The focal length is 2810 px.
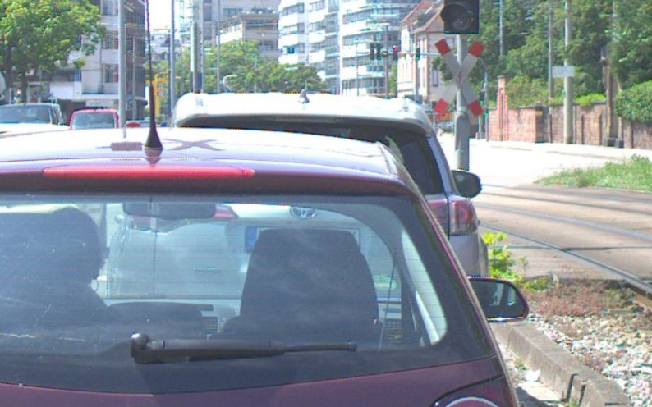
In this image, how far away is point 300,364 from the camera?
651 centimetres

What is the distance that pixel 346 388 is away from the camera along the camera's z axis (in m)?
5.27

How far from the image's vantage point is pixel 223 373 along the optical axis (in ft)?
17.0

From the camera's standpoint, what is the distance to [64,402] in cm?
521

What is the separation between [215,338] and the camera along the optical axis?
557cm

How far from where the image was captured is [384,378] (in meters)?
5.37

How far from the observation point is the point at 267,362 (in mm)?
6047

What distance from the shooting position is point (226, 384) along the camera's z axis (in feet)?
17.0
